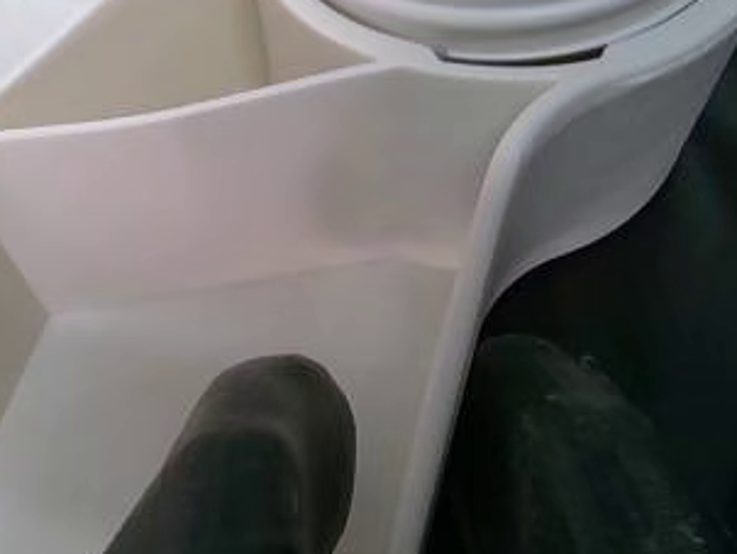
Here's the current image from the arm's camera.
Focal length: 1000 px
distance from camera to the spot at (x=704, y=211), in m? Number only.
0.135
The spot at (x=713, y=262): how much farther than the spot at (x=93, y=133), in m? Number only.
0.022
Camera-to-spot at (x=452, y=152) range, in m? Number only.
0.111
